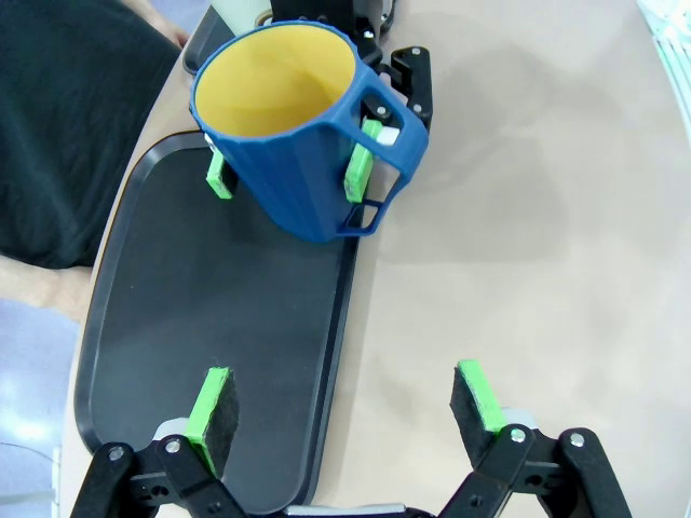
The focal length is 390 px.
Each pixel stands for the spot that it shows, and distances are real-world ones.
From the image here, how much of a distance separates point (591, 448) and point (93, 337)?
0.418 m

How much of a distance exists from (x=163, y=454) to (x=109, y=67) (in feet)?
1.550

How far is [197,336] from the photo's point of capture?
0.313 m

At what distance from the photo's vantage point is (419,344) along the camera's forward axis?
0.891 feet

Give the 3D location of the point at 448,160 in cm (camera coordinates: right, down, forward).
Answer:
(8.5, -8.7, 30.7)

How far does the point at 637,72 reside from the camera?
0.284 metres

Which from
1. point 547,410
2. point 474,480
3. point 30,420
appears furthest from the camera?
point 30,420

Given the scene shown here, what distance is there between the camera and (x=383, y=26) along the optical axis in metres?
0.357

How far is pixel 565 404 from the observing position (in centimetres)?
23.3

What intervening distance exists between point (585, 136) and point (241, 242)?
31.6 centimetres

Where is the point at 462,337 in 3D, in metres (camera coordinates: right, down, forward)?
(0.083, 0.050, 0.265)

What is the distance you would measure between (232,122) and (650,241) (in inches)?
12.31

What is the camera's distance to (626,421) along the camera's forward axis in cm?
21.5

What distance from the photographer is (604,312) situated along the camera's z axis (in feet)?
0.795

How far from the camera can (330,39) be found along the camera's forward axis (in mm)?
162

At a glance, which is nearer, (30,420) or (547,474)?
(547,474)

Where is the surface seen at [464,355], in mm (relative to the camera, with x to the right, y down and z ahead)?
(84, 63, 261)

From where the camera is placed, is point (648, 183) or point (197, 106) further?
point (648, 183)

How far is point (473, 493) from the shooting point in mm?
73

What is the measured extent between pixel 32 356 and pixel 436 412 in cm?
210.0

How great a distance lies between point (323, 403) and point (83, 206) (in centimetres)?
37.1

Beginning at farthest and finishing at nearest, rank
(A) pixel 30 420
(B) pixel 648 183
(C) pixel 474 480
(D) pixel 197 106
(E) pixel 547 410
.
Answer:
(A) pixel 30 420, (B) pixel 648 183, (E) pixel 547 410, (D) pixel 197 106, (C) pixel 474 480
